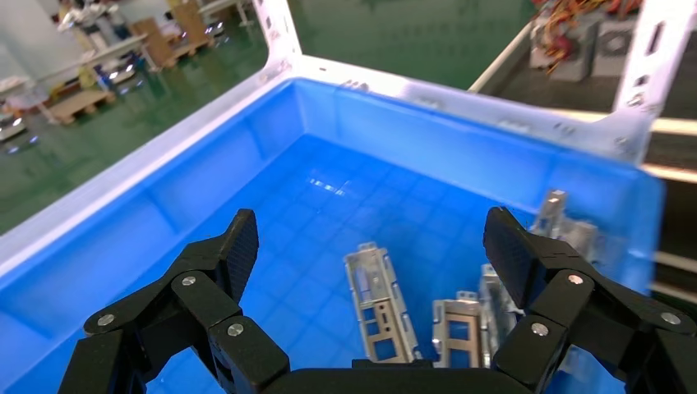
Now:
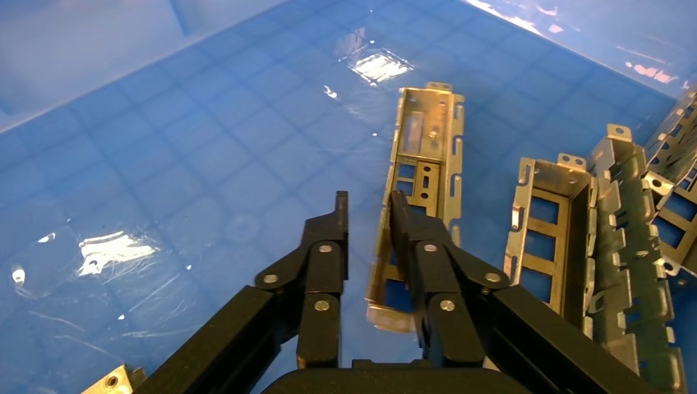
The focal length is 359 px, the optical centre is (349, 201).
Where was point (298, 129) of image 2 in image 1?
[278, 297]
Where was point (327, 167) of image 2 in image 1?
[304, 326]
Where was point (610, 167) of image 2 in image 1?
[488, 300]
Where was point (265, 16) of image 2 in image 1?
[235, 199]
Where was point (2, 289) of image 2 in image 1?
out of view
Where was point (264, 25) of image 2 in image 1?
[235, 207]
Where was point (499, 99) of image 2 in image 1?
[418, 241]
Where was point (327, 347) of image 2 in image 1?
on the gripper
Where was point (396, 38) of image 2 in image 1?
[337, 201]
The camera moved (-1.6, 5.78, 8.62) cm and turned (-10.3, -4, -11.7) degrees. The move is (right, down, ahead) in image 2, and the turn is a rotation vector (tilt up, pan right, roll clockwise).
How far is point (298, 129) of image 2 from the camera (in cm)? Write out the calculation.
In image 1: (278, 297)
Lens distortion: small
With the camera's turn undone = (278, 297) rotated by (10.3, 4, 11.7) degrees = (294, 217)
Disparity in y = 217 - 129 = 88 px
Pixels from centre = 217 - 201 = 16 px
Depth = (focal length * move down - pixels from centre * move ahead) / disparity = (359 * 5.78 - 16 * 8.62) / 88 = (2075.02 - 137.92) / 88 = 1937.1 / 88 = 22.0 cm
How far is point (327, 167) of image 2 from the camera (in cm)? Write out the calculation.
In image 1: (304, 326)
Lens distortion: small
With the camera's turn undone = (304, 326) rotated by (10.3, 4, 11.7) degrees = (314, 248)
Disparity in y = 248 - 167 = 81 px
Pixels from centre = 248 - 201 = 47 px
Depth = (focal length * move down - pixels from centre * move ahead) / disparity = (359 * 5.78 - 47 * 8.62) / 81 = (2075.02 - 405.14) / 81 = 1669.88 / 81 = 20.6 cm
